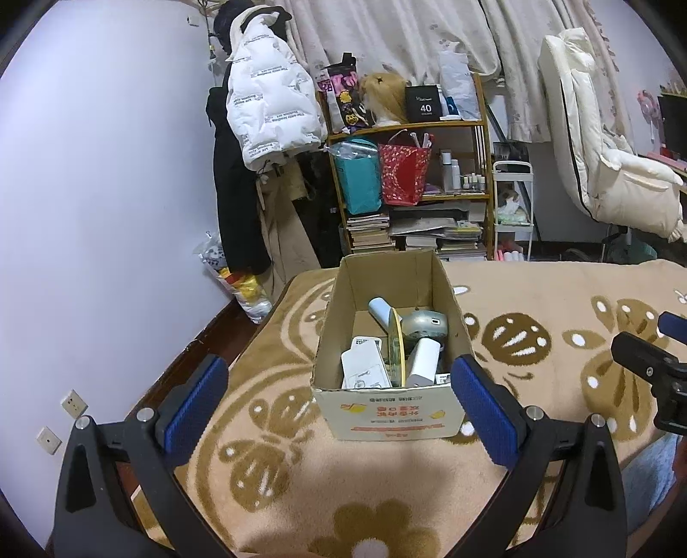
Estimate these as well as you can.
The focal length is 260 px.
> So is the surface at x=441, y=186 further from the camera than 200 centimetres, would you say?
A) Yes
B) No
B
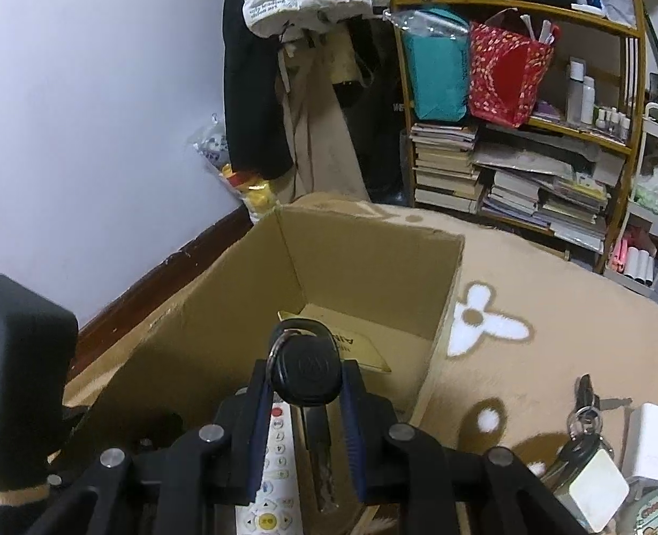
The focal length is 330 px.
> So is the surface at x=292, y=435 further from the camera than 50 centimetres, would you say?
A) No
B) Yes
A
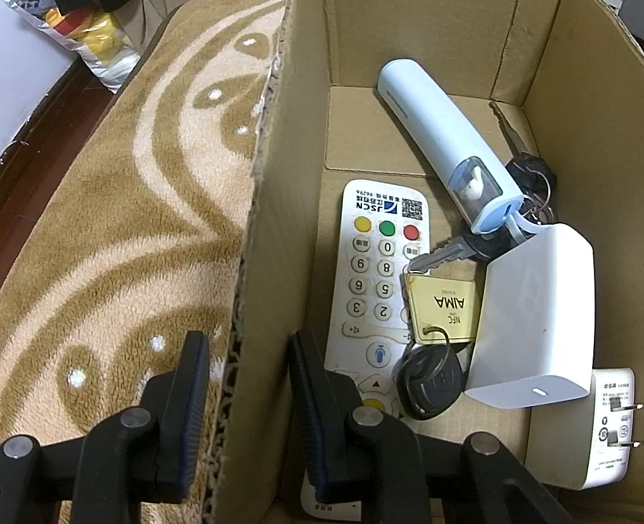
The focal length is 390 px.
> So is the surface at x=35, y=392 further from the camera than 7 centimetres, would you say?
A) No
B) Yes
B
